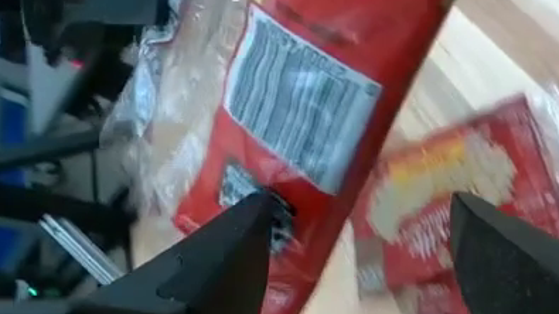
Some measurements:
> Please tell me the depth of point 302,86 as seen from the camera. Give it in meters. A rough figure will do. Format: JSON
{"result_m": 0.10}
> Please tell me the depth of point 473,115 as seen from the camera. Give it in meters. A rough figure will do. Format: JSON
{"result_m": 0.33}
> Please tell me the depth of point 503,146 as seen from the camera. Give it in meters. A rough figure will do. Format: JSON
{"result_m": 0.30}
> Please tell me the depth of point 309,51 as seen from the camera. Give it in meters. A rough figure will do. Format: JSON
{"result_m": 0.10}
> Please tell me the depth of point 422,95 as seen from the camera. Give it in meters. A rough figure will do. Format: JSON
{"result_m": 0.38}
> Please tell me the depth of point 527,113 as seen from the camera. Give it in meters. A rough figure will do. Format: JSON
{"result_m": 0.29}
